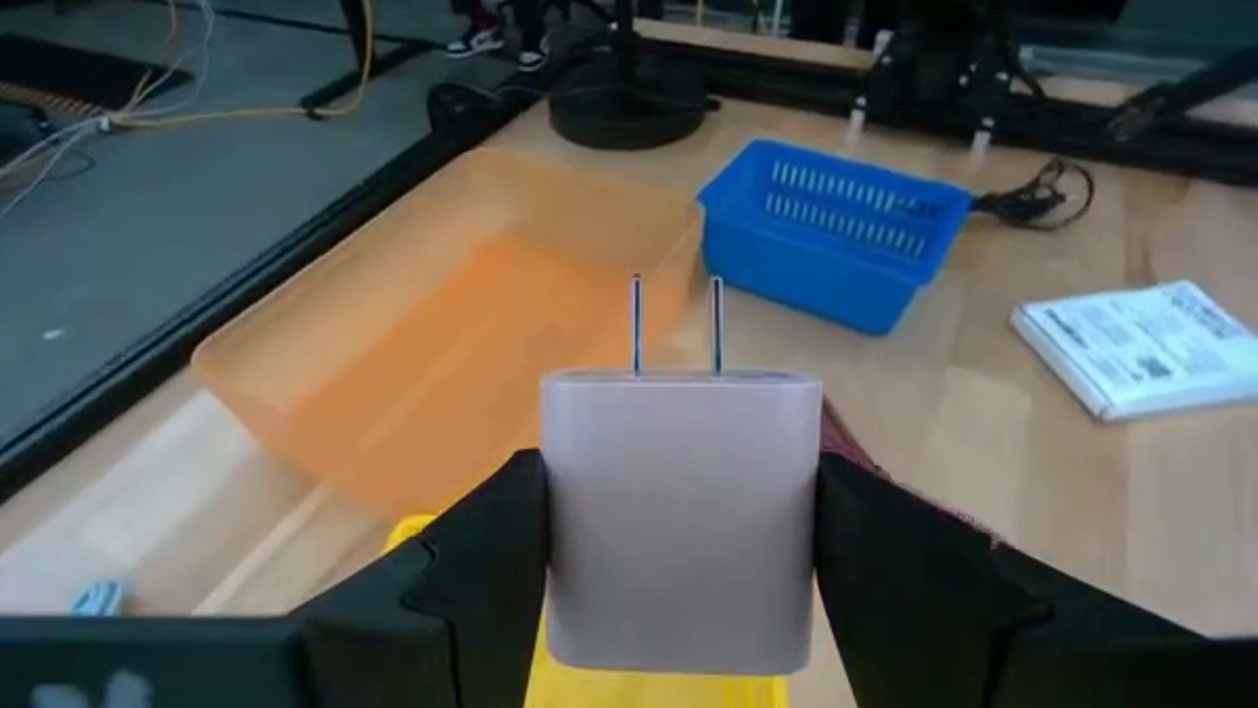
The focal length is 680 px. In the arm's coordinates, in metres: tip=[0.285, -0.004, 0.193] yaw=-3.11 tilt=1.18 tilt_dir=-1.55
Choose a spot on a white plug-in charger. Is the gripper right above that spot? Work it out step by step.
White plug-in charger: at (680, 447)
Going straight down, the gripper lands at: (658, 482)
Gap right in the image ≈ 0.002 m
Gap up in the image ≈ -0.003 m
Image right, in the arm's axes = (cos(yaw), sin(yaw)) = (cos(-3.11), sin(-3.11)) = (-1.000, -0.032)
Image up, in the arm's axes = (-sin(yaw), cos(yaw)) = (0.032, -1.000)
Move = gap right × image right + gap up × image up = 0.002 × (-1.000, -0.032) + (-0.003) × (0.032, -1.000) = (-0.002, 0.003) m
New position = tip + move = (0.285, -0.004) + (-0.002, 0.003) = (0.283, -0.001) m
Length of the move = √((-0.002)² + 0.003²) = 0.004 m
Lined up (within 0.02 m)? 0.004 < 0.02, so yes
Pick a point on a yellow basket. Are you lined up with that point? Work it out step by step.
Yellow basket: at (577, 700)
Going straight down, the gripper lands at: (658, 482)
Gap right in the image ≈ -0.015 m
Gap up in the image ≈ 0.043 m (as if seen from straight overhead; perspective puts the point's pixel below the landing spot)
Image right, in the arm's axes = (cos(yaw), sin(yaw)) = (cos(-3.11), sin(-3.11)) = (-1.000, -0.032)
Image up, in the arm's axes = (-sin(yaw), cos(yaw)) = (0.032, -1.000)
Move = gap right × image right + gap up × image up = -0.015 × (-1.000, -0.032) + 0.043 × (0.032, -1.000) = (0.016, -0.043) m
New position = tip + move = (0.285, -0.004) + (0.016, -0.043) = (0.301, -0.047) m
Length of the move = √(0.016² + (-0.043)²) = 0.046 m
Lined up (within 0.02 m)? 0.046 ≥ 0.02, so no
